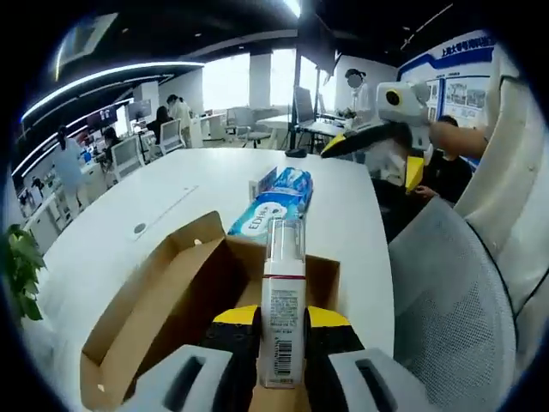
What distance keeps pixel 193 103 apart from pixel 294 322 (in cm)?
554.9

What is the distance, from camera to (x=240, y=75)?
3.322 m

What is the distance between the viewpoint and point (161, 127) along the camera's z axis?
192.7 centimetres

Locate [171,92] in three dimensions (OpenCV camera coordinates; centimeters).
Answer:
(-333.9, -393.1, 351.7)

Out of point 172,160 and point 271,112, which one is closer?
point 172,160

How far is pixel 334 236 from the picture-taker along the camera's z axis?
0.372 m

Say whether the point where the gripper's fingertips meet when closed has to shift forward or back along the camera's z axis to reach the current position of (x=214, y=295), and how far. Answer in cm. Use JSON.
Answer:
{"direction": "forward", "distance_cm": 8.8}

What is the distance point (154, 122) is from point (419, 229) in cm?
323.9

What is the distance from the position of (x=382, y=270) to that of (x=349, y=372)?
304 mm

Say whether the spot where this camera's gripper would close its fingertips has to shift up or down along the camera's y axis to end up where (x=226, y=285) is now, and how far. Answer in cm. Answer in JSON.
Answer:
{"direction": "down", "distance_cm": 3.7}

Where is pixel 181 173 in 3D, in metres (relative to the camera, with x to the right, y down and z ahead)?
(-0.420, -0.207, 0.642)

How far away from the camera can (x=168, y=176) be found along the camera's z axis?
63.3 centimetres

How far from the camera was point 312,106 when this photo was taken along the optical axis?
102.0 centimetres

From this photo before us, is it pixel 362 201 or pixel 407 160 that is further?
pixel 362 201

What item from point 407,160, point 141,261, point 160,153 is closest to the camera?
point 407,160

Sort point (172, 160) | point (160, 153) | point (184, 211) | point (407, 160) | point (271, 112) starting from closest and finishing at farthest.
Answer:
point (407, 160) < point (184, 211) < point (172, 160) < point (160, 153) < point (271, 112)

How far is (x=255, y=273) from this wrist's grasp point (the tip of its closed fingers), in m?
0.144

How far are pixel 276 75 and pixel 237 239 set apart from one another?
471.4 cm

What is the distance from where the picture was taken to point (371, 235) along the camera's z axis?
0.375m

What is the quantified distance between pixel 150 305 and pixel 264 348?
0.194 metres

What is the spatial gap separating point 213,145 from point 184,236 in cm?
414.6

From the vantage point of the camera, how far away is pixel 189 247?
28.7 cm

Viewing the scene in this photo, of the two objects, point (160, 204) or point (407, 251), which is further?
point (160, 204)

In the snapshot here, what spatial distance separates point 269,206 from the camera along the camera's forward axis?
37.5 centimetres

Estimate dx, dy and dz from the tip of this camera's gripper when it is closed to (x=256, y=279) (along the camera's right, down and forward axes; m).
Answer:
(-0.040, 0.035, 0.146)

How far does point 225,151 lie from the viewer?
2.814 feet

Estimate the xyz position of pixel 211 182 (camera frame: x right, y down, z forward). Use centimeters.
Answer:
(-24.3, -14.1, 56.8)
